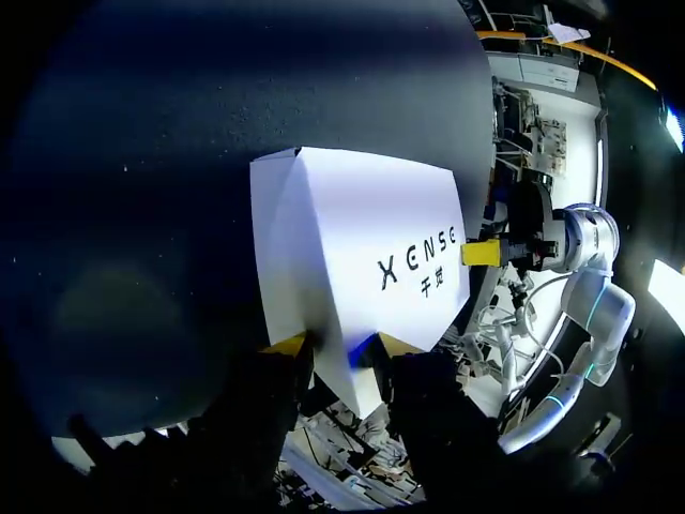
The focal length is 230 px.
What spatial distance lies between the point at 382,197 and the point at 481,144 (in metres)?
0.49

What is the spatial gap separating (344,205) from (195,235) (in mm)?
80

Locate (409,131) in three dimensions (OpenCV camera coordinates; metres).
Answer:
(0.068, -0.126, 0.206)

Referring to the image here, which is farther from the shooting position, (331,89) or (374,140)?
(374,140)

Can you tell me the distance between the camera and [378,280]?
0.11m

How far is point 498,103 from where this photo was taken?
1052mm

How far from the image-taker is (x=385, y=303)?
0.11 meters

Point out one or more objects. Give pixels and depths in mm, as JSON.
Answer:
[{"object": "box", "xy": [353, 236], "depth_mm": 96}, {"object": "tabletop", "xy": [161, 161], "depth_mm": 76}]

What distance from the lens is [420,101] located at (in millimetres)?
205

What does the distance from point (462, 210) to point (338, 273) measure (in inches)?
15.77

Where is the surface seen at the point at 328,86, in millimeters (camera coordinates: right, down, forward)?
(-11, -115, 127)

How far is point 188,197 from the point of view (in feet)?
0.31

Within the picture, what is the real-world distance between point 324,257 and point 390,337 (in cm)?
5.1

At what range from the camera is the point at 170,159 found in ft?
0.26

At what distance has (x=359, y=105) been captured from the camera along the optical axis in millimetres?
151

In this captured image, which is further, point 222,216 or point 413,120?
point 413,120

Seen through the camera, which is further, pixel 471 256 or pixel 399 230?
pixel 471 256

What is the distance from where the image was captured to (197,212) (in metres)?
0.10
